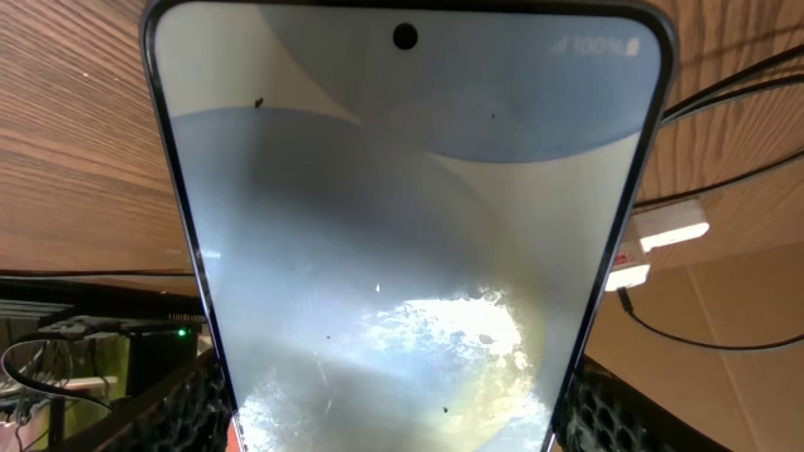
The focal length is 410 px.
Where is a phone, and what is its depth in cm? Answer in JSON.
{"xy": [408, 138], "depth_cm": 6.3}
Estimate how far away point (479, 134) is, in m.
0.062
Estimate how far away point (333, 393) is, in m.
0.088
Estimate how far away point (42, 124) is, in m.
0.162
